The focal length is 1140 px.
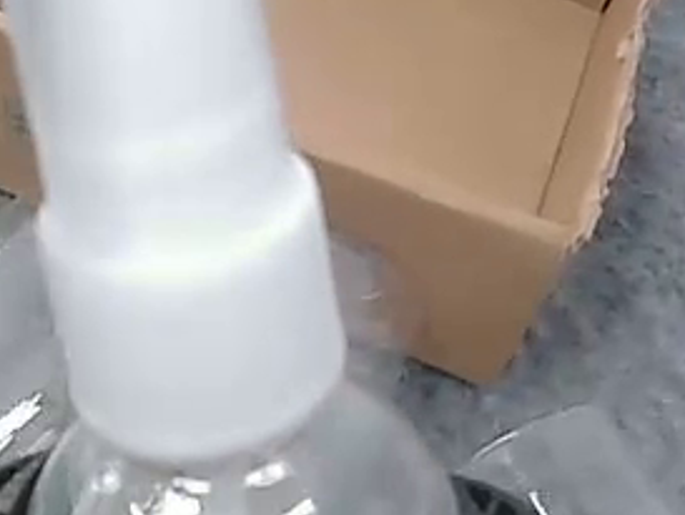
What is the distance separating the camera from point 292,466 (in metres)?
0.098

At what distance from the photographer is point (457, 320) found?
25.0 centimetres

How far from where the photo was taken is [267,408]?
94 millimetres

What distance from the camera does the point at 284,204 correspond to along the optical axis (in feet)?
0.312

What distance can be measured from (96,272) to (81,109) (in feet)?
0.043

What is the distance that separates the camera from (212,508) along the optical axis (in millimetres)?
97

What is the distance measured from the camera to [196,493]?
0.097 m

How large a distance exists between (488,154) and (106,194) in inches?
9.51

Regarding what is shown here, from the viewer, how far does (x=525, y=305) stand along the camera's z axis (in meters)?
0.243

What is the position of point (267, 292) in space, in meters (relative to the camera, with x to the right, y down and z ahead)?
(-0.006, 0.003, 0.093)

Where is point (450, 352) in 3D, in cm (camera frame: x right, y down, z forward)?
(2.4, 2.1, 25.6)

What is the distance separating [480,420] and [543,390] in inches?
0.65

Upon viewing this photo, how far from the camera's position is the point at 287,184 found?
0.096 m

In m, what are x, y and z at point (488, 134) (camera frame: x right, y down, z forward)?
(0.041, -0.035, 0.328)

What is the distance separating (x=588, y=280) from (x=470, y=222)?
2.38 inches

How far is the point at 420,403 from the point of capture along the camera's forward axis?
25.2 centimetres
